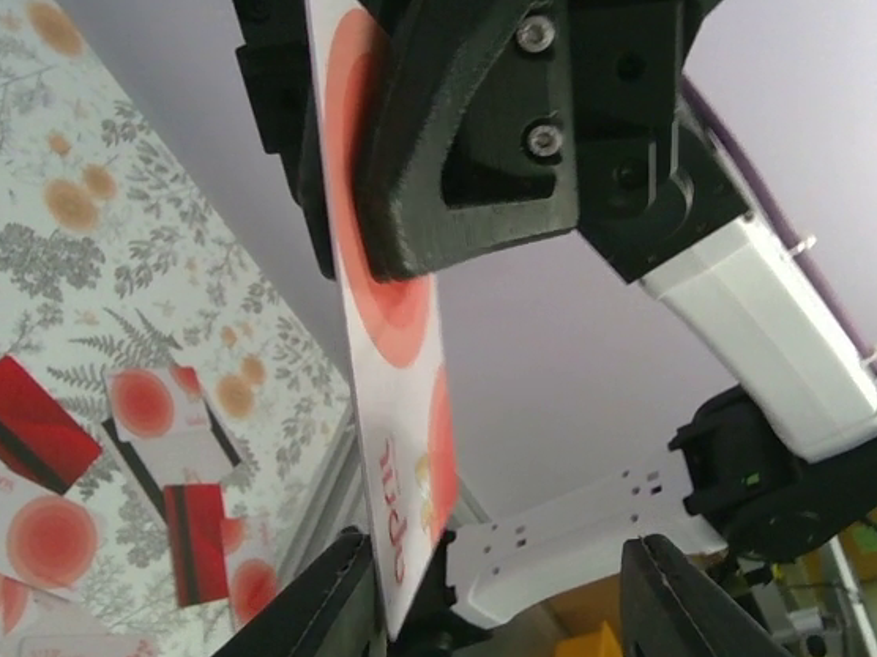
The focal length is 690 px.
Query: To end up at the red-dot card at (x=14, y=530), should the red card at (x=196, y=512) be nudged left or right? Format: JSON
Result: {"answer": "left"}
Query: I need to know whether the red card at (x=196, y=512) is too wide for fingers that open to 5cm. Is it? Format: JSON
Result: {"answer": false}
